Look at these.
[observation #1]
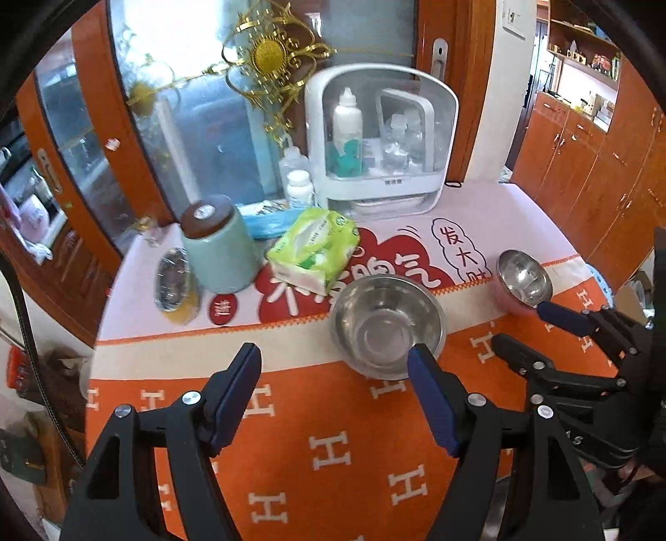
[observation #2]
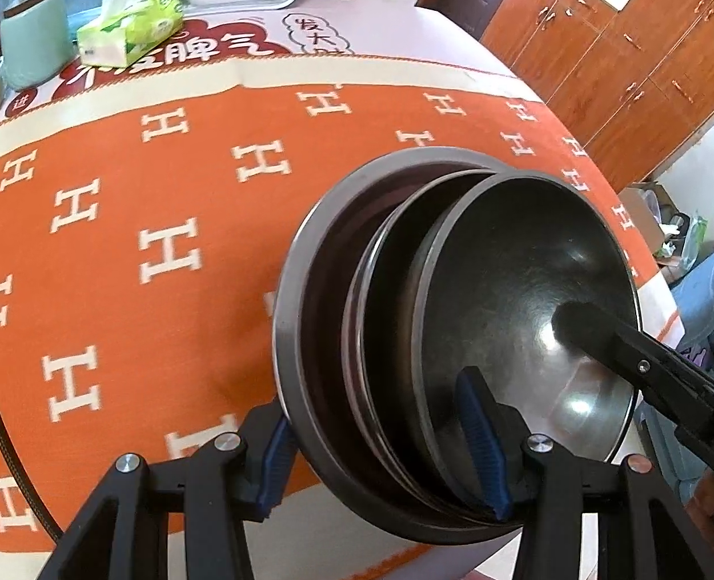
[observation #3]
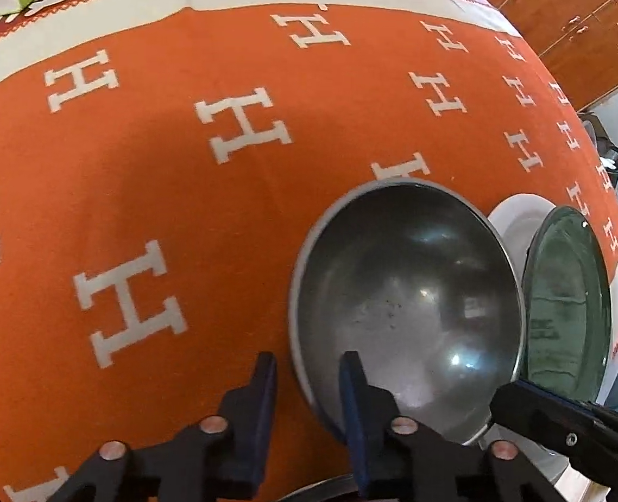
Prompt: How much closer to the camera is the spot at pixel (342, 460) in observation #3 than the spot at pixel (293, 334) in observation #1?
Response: 21.9 cm.

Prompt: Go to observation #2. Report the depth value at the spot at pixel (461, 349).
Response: 12.7 cm.

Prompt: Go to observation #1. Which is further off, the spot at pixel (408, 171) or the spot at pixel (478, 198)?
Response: The spot at pixel (478, 198).

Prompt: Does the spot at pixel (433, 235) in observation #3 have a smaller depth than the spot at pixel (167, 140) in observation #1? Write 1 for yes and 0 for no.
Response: 1

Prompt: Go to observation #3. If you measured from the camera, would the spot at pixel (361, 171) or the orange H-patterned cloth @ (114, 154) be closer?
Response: The orange H-patterned cloth @ (114, 154).

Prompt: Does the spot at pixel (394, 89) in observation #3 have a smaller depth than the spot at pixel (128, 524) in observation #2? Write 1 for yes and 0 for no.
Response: 0

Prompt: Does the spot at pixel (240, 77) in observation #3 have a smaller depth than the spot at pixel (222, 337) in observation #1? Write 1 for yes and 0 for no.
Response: 1

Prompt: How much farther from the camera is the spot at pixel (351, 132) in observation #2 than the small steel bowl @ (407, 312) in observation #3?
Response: 18.3 cm.

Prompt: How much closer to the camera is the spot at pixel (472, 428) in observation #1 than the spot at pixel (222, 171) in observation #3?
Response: 9.8 cm.

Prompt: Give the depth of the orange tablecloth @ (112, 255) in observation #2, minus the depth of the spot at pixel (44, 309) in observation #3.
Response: 9.5 cm.

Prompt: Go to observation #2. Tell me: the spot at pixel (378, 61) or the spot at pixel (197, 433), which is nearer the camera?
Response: The spot at pixel (197, 433).

